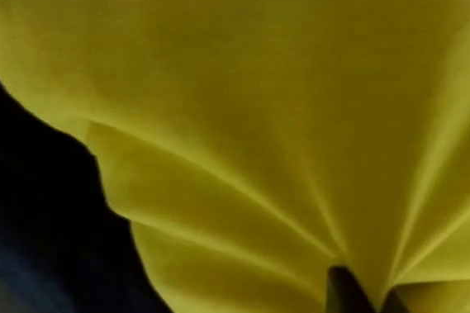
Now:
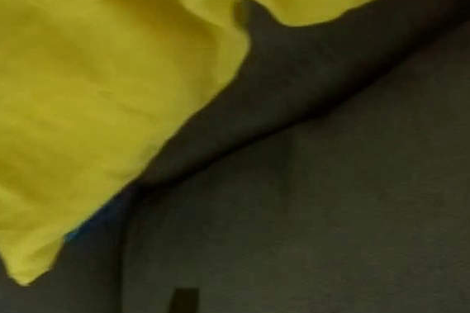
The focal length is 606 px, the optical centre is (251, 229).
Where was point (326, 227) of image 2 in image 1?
out of view
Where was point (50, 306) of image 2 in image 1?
out of view
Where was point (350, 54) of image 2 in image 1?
hidden
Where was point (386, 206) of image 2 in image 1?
out of view
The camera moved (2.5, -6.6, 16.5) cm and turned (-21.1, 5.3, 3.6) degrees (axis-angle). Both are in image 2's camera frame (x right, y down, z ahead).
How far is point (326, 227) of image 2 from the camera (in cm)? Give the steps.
In image 1: out of view, so can't triangulate
Depth: about 47.7 cm
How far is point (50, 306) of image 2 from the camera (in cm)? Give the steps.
In image 1: out of view, so can't triangulate
Depth: about 56.4 cm
